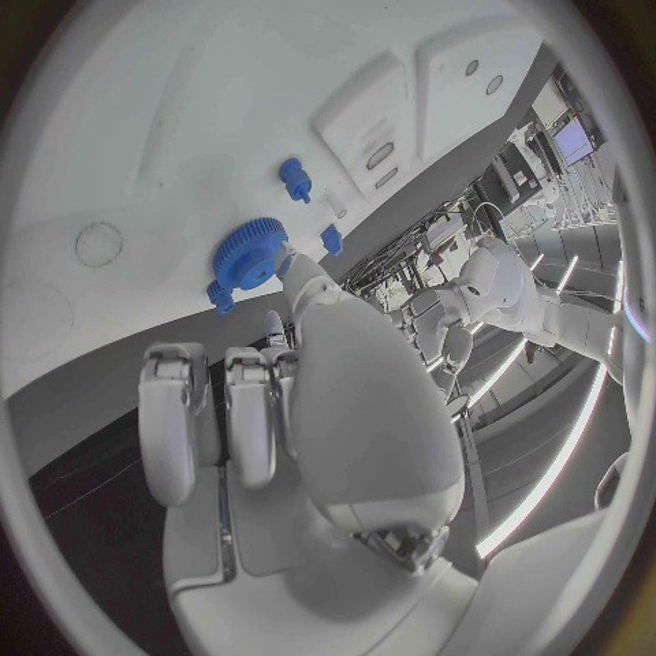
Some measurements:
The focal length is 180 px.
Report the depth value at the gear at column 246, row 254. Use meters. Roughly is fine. 0.12 m.
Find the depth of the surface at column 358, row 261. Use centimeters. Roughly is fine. 50 cm.
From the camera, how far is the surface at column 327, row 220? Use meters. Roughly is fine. 0.18 m.
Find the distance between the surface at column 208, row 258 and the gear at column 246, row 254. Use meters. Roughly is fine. 0.03 m.
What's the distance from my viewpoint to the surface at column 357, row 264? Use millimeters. 535 mm.
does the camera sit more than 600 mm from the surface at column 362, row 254 No.
